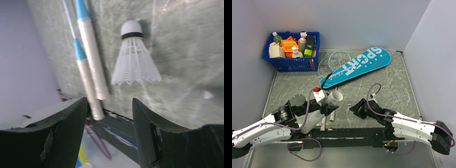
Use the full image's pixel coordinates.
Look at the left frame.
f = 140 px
[INFO] required lateral move for the loose shuttlecock located at (135, 63): right
[INFO] depth reading for the loose shuttlecock located at (135, 63): 6 inches
